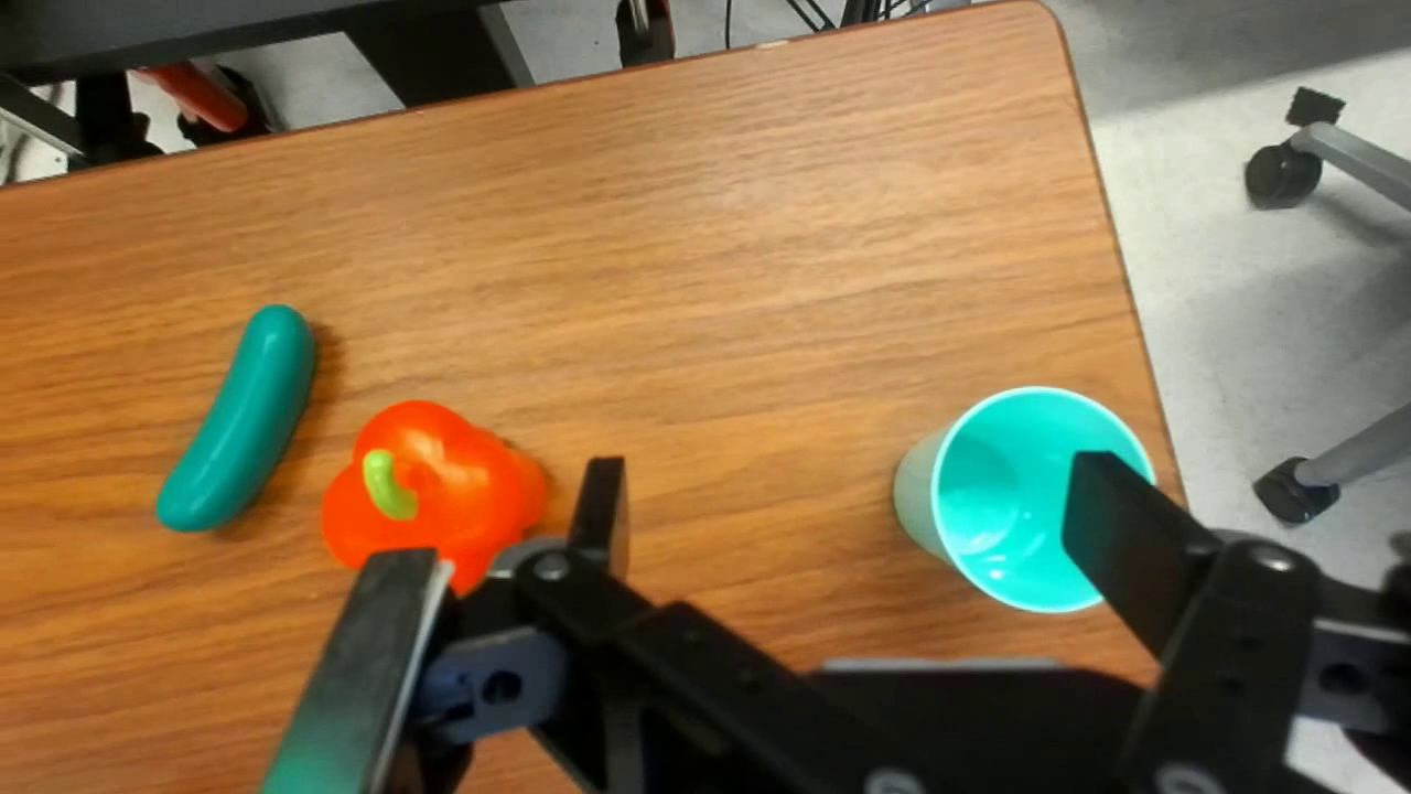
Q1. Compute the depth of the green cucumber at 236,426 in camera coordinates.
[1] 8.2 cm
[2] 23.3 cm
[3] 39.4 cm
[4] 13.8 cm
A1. 2

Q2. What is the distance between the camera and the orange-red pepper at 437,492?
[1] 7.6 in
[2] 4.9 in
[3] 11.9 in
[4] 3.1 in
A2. 1

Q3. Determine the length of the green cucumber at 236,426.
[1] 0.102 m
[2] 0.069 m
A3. 2

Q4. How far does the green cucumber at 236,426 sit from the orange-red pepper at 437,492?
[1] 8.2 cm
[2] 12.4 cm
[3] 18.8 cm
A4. 1

